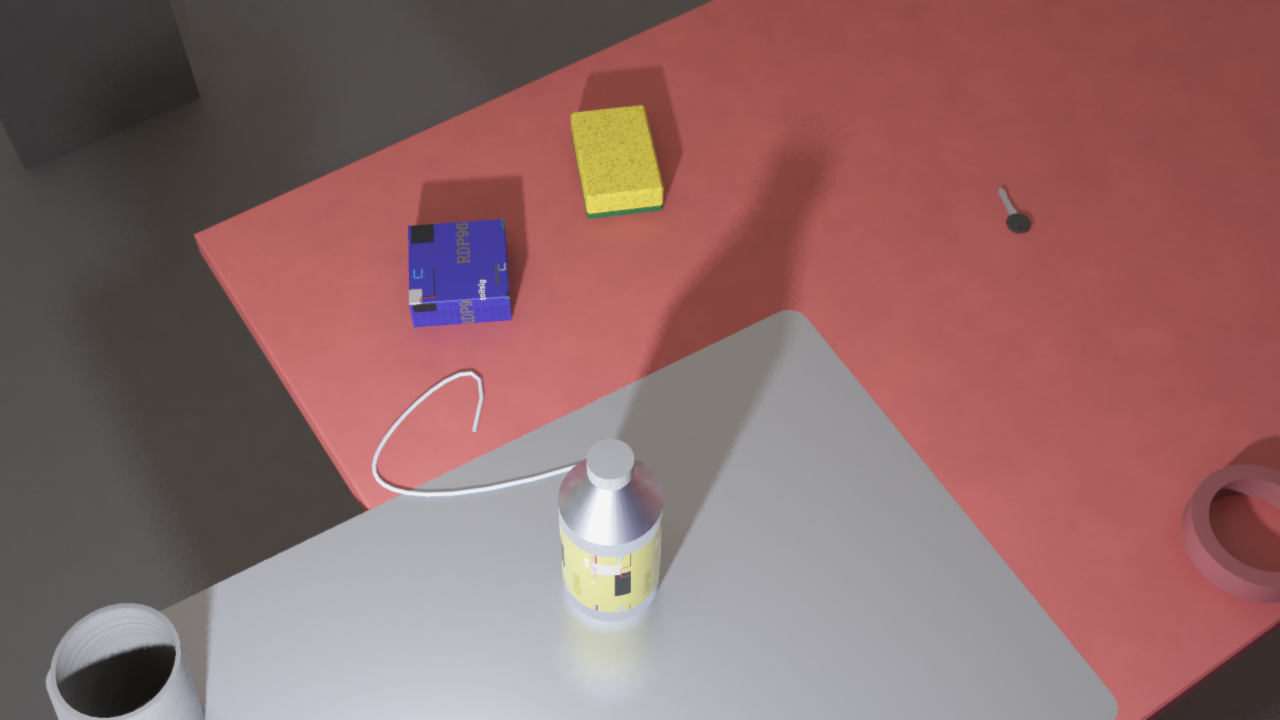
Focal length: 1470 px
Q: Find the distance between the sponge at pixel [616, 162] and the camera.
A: 1.248 m.
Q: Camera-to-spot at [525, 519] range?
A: 1.083 m.
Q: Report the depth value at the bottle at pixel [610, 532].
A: 0.940 m.
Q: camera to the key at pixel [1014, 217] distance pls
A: 1.252 m.
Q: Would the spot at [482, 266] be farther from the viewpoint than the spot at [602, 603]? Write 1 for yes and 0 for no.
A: 1
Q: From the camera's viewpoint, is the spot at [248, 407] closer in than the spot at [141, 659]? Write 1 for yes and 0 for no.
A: 0
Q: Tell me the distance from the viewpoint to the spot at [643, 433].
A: 1.127 m.
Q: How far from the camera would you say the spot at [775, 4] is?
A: 1.405 m.
